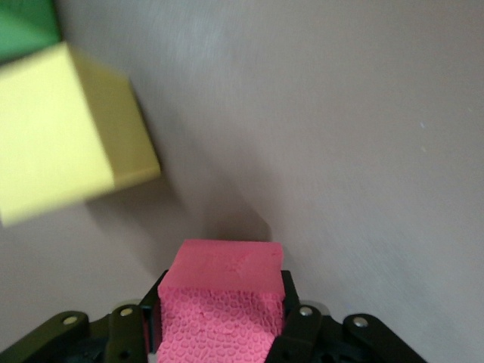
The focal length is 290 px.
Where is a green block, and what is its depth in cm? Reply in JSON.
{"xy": [29, 29], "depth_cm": 16.0}
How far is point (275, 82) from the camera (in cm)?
18.0
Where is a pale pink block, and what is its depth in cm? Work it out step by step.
Position in the image: (221, 291)
Edges: (161, 301), (282, 301)
Apparent size = 282 - 161 = 121 px
True size ≈ 5.3 cm
Depth = focal length * true size / apparent size = 290 * 5.3 / 121 = 12.7 cm
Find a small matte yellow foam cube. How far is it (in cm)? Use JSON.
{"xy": [74, 140], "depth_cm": 13.0}
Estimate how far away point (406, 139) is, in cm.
18.1
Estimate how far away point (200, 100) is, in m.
0.18
